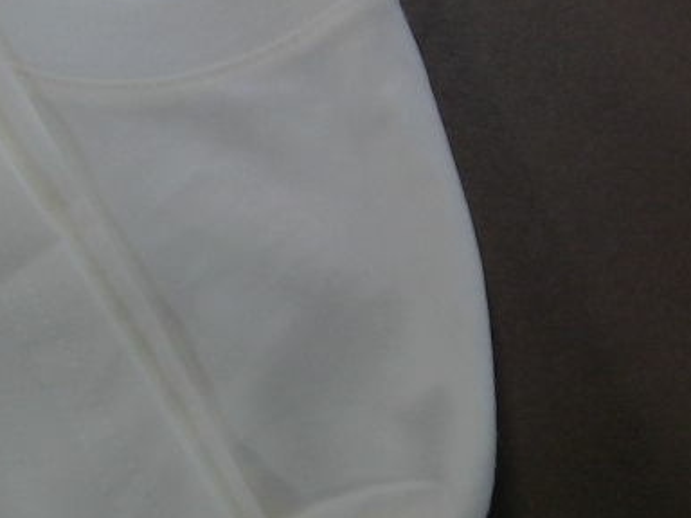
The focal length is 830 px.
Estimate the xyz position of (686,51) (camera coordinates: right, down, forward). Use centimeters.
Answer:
(6.5, -4.0, 16.6)

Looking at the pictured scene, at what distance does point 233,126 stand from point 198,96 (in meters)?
0.011

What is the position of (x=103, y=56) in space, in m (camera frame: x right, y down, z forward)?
(-0.053, -0.045, 0.185)

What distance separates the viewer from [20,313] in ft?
0.573

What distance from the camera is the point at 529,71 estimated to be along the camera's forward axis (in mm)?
170

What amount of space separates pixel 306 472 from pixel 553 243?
0.065m

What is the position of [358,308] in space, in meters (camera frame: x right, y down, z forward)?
(0.003, 0.010, 0.164)

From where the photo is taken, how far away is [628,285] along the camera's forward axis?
0.158 meters

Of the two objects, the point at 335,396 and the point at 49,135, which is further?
the point at 49,135

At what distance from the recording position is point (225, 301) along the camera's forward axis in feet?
0.554

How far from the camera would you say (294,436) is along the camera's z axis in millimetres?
161

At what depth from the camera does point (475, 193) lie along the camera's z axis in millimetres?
167

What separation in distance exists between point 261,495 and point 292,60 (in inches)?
3.54

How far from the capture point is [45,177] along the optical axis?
0.181 metres

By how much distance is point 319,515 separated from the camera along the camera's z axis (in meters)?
0.157

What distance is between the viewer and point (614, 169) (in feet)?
0.537

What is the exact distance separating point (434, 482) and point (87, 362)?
75 mm

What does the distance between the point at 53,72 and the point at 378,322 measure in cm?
9.3

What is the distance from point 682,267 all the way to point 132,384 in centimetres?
10.9
